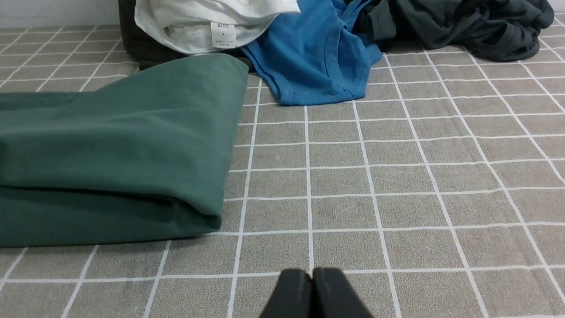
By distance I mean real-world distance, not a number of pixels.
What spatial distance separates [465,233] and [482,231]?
0.039 ft

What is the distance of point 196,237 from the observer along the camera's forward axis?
0.363 metres

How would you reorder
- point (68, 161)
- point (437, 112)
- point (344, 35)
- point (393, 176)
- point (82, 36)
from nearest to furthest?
1. point (68, 161)
2. point (393, 176)
3. point (437, 112)
4. point (344, 35)
5. point (82, 36)

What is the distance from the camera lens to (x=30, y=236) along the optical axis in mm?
359

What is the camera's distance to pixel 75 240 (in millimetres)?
360

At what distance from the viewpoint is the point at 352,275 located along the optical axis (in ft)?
1.071

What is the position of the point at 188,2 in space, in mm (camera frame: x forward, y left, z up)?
(571, 100, 166)

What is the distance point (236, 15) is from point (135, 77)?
0.147m

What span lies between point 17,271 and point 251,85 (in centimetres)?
30.3

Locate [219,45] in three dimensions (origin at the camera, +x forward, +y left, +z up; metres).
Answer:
(0.573, 0.067, 0.121)

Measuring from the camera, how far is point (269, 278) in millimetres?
327

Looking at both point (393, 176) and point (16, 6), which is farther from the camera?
point (16, 6)

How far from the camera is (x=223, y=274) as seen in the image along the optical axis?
33.3 cm

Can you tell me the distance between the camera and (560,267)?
326 millimetres

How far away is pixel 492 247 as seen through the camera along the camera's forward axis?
34.2 centimetres

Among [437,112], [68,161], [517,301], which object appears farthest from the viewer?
[437,112]

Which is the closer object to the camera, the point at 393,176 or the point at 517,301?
the point at 517,301

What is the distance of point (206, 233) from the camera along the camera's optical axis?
1.166ft

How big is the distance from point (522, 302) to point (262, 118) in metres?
0.284

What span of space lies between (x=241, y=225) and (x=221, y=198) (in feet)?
0.093

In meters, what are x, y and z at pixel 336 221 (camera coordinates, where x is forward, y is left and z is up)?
(0.371, -0.038, -0.044)

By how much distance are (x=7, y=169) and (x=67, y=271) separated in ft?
0.258

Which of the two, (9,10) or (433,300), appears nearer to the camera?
(433,300)
